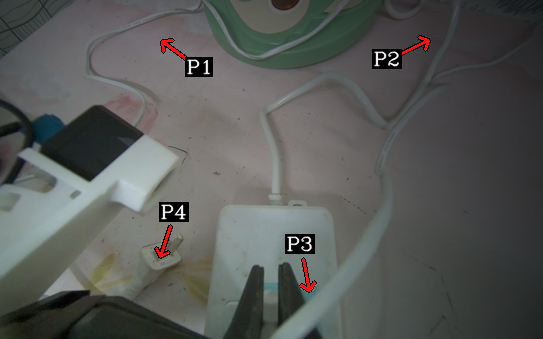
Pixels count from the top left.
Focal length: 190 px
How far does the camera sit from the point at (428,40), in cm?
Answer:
About 21.3 centimeters from the camera.
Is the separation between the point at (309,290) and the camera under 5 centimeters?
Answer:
No.
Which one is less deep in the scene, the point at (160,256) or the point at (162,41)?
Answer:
Closer: the point at (160,256)
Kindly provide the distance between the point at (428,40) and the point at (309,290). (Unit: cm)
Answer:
That's roughly 27.3 centimeters.
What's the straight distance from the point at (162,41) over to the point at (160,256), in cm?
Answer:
Around 25.5 centimeters, point to point.
